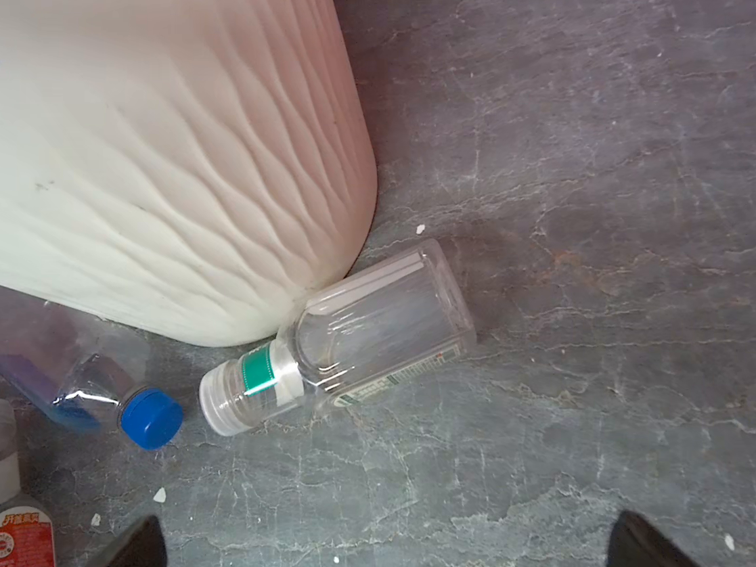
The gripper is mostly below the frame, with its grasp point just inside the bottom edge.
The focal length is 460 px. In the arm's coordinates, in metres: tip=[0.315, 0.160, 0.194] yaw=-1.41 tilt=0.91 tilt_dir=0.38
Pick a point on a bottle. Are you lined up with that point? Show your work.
Bottle: pixel (385, 325)
Going straight down, the gripper lands at: (461, 511)
Error right in the image ≈ -0.029 m
Error up in the image ≈ 0.086 m
Image right, in the arm's axes = (cos(yaw), sin(yaw)) = (cos(-1.41), sin(-1.41)) = (0.160, -0.987)
Image up, in the arm's axes = (-sin(yaw), cos(yaw)) = (0.987, 0.160)
Move = error right × image right + error up × image up = -0.029 × (0.160, -0.987) + 0.086 × (0.987, 0.160) = (0.080, 0.042) m
Goal = tip + move = (0.315, 0.160) + (0.080, 0.042) = (0.395, 0.202) m
Distance to move = √(0.080² + 0.042²) = 0.090 m
Lined up (within 0.02 m)? 0.090 ≥ 0.02, so no
